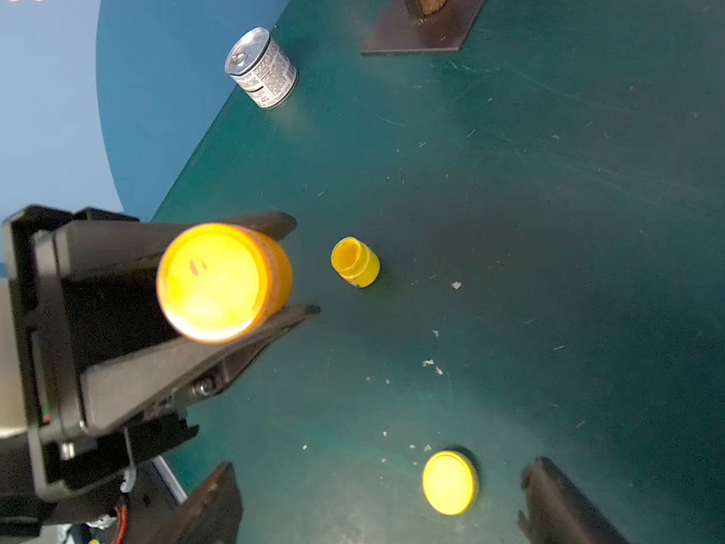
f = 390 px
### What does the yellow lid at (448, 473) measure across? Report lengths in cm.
3.5cm

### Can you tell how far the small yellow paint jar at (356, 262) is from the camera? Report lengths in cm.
32.2cm

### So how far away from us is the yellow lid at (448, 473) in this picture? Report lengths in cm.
24.9cm

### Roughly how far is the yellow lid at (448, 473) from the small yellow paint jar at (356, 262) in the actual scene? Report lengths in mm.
160mm

